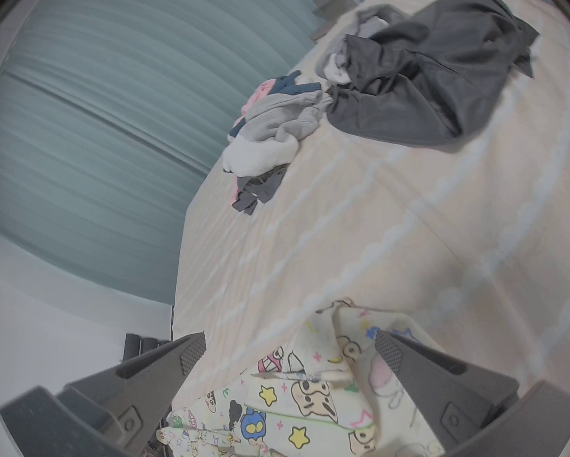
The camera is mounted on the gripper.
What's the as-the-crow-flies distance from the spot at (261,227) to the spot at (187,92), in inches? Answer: Close to 49.6 in.
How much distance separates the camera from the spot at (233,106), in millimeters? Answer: I'd estimate 1138 mm.
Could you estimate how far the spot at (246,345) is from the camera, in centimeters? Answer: Depth: 23.3 cm.
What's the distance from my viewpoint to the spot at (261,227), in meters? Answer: It's about 0.339 m away.
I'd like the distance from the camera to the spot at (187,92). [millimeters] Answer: The spot at (187,92) sits about 970 mm away.
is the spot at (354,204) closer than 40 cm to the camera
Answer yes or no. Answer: yes
